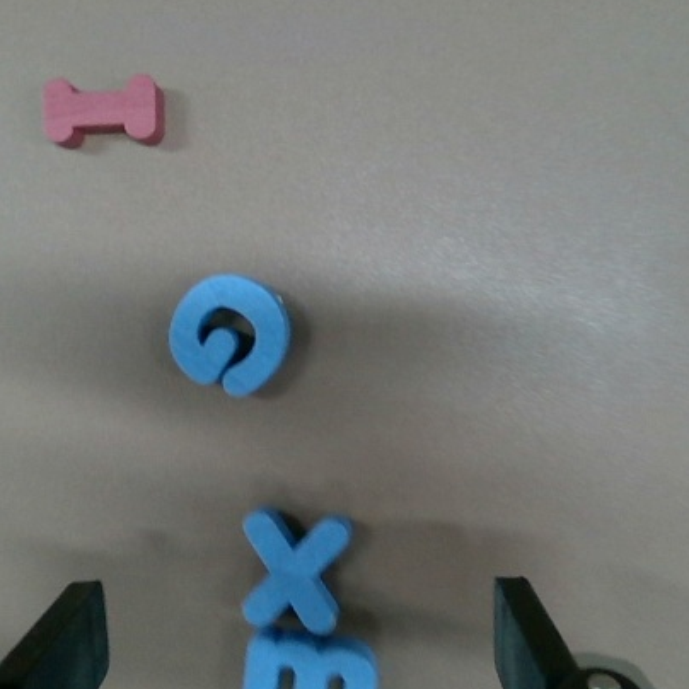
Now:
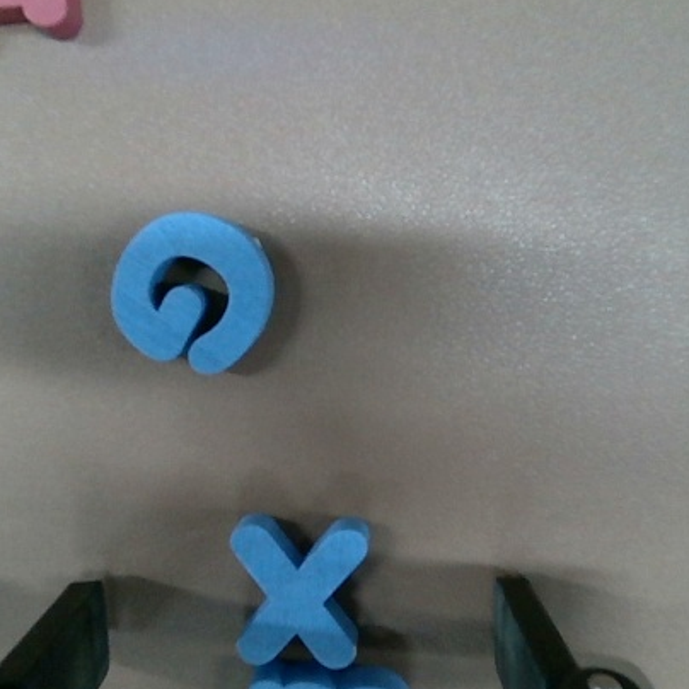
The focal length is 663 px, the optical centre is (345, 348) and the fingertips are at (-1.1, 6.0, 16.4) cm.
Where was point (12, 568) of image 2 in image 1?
[76, 536]
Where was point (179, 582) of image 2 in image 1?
[201, 553]
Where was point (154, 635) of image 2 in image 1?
[178, 593]
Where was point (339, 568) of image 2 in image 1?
[326, 553]
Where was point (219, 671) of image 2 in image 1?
[226, 627]
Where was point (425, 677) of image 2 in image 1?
[389, 648]
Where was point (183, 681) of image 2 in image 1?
[198, 633]
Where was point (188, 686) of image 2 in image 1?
[201, 637]
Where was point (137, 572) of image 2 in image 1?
[169, 543]
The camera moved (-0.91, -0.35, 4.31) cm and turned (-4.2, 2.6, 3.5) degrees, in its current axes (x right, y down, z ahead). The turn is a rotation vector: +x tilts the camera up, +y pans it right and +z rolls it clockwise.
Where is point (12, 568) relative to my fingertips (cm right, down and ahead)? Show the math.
Match in image 1: (76, 536)
Lens distortion: small
Without the rotation = (76, 536) rotated by (4.2, -2.6, -3.5) degrees = (56, 504)
Disparity in y = 504 - 568 = -64 px
Pixels from centre = 504 - 348 = 156 px
Depth = (focal length × move down - pixels from centre × move ahead) / disparity = (663 × (-0.35) - 156 × 4.31) / (-64) = (-232.05 - 672.36) / (-64) = -904.41 / (-64) = 14.1 cm
Right of the camera = (x - centre x) × depth / focal length = (12 - 345) × 14.1 / 663 = -7.1 cm
Down from the camera = (y - centre y) × depth / focal length = (568 - 348) × 14.1 / 663 = 4.7 cm
From the fingertips = (right, down, depth) - fingertips = (-7.1, 4.7, 14.1) - (-1.1, 6.0, 16.4) = (-6.0, -1.3, -2.3) cm
Is that point where the fingertips would close? no
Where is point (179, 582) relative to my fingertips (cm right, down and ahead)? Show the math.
Match in image 1: (201, 553)
Lens distortion: small
Without the rotation = (201, 553) rotated by (4.2, -2.6, -3.5) degrees = (184, 512)
Disparity in y = 512 - 582 = -70 px
Pixels from centre = 512 - 348 = 164 px
Depth = (focal length × move down - pixels from centre × move ahead) / disparity = (663 × (-0.35) - 164 × 4.31) / (-70) = (-232.05 - 706.84) / (-70) = -938.89 / (-70) = 13.4 cm
Right of the camera = (x - centre x) × depth / focal length = (179 - 345) × 13.4 / 663 = -3.4 cm
Down from the camera = (y - centre y) × depth / focal length = (582 - 348) × 13.4 / 663 = 4.7 cm
From the fingertips = (right, down, depth) - fingertips = (-3.4, 4.7, 13.4) - (-1.1, 6.0, 16.4) = (-2.3, -1.3, -3.0) cm
Is that point where the fingertips would close? maybe
